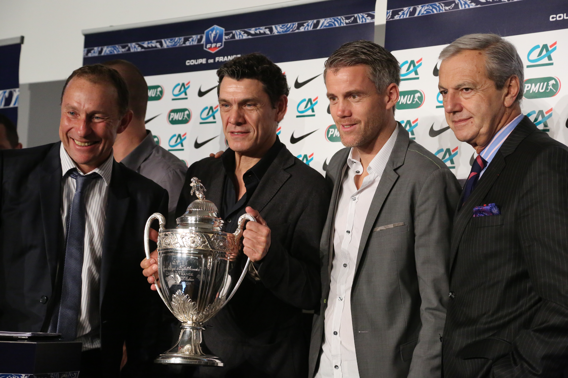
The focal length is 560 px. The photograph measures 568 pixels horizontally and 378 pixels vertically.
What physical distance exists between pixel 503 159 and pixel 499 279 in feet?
1.66

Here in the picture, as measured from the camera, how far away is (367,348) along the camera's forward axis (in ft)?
8.14

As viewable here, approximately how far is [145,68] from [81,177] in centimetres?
227

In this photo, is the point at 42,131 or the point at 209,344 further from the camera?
the point at 42,131

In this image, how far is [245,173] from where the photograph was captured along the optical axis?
2.96 meters

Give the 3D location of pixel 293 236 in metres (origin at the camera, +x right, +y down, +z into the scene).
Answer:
(0.05, 0.24, 2.80)

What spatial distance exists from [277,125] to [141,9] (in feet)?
10.4

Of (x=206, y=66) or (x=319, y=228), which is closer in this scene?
(x=319, y=228)

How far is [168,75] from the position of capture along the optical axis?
188 inches

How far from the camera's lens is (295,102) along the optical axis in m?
4.15

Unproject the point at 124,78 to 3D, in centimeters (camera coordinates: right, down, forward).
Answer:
(-120, -84, 426)

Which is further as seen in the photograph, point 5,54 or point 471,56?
point 5,54

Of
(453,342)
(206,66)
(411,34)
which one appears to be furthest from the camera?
(206,66)

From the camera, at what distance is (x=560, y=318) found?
1943mm

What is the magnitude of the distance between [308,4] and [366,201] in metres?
2.07

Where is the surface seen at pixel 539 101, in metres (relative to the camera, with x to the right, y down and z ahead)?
(1.54, -0.53, 3.39)

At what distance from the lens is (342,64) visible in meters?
2.79

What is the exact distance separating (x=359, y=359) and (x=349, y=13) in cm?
255

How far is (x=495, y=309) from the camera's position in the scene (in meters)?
2.15

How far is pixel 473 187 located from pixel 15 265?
2.15 meters

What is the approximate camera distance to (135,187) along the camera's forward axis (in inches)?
118

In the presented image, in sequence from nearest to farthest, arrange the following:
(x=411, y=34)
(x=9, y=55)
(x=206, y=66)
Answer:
1. (x=411, y=34)
2. (x=206, y=66)
3. (x=9, y=55)

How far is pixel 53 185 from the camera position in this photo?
2732mm
